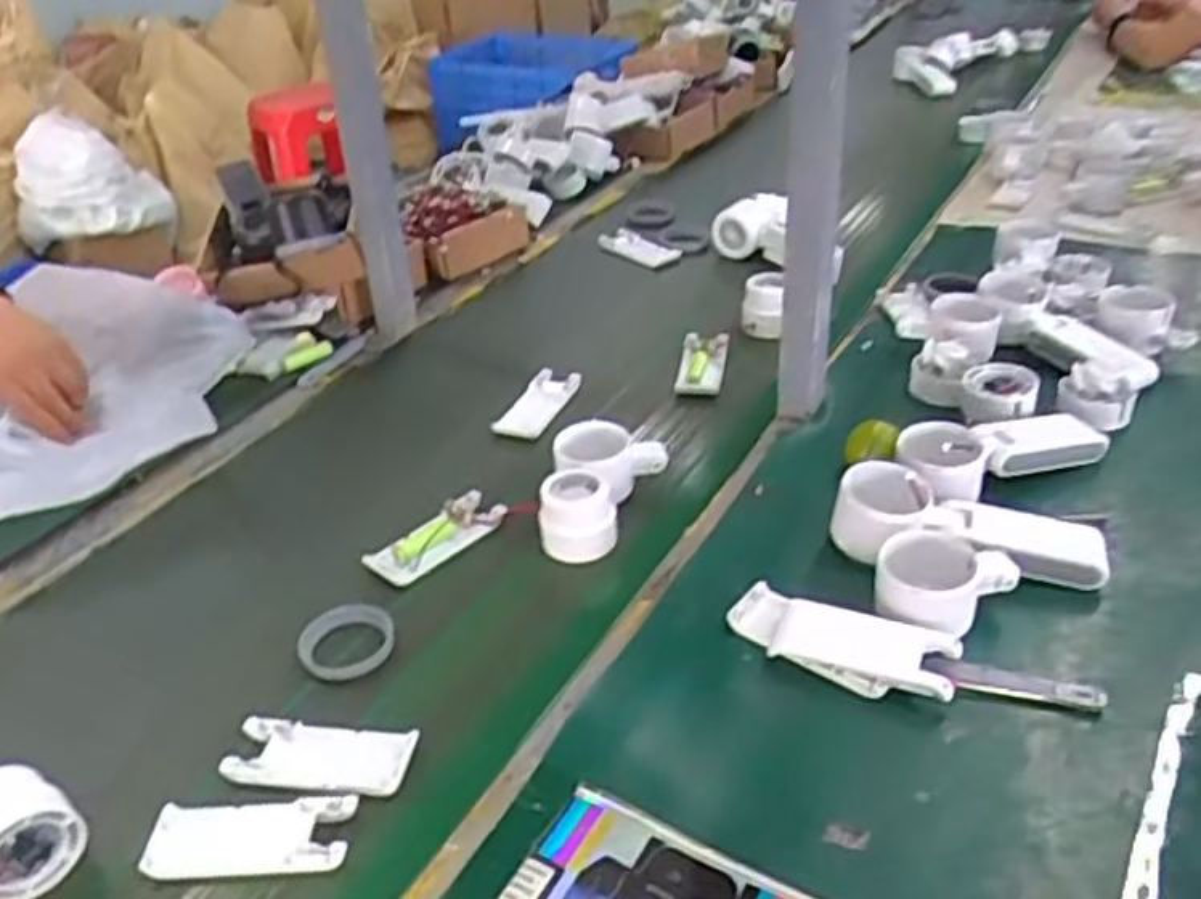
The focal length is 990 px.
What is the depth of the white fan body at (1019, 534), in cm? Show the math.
Edges: (833, 508), (1105, 541)
Real size ≈ 18.0 cm
Apparent size = √((1105 - 833)² + (541 - 508)²) = 274 px
Depth = focal length · real size / apparent size = 990 · 18.0 / 274 = 65.0 cm
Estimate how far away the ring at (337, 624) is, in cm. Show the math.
Edges: (296, 643), (394, 643)
Real size ≈ 6.5 cm
Apparent size = 394 - 296 = 98 px
Depth = focal length · real size / apparent size = 990 · 6.5 / 98 = 65.7 cm
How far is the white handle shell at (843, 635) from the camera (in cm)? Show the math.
Edges: (725, 618), (954, 684)
Real size ≈ 14.3 cm
Apparent size = √((954 - 725)² + (684 - 618)²) = 238 px
Depth = focal length · real size / apparent size = 990 · 14.3 / 238 = 59.5 cm
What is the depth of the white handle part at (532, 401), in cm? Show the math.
Edges: (575, 372), (515, 438)
Real size ≈ 8.1 cm
Apparent size = √((575 - 515)² + (438 - 372)²) = 89 px
Depth = focal length · real size / apparent size = 990 · 8.1 / 89 = 90.1 cm
